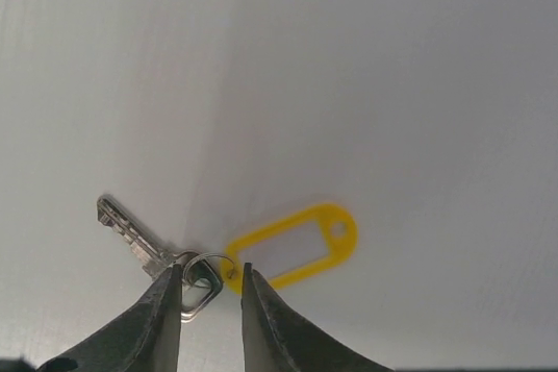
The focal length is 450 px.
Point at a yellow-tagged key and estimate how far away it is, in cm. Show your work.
Pixel: (307, 242)
Edge pixels: (224, 277), (354, 223)
Size in pixels = sqrt((354 - 224)**2 + (277 - 223)**2) = 141 px
Actual size ~ 5.0 cm
Distance = focal length * actual size / size in pixels = 450 * 5.0 / 141 = 16.0 cm
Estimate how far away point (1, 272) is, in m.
0.17
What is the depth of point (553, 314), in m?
0.16
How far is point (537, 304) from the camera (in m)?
0.16
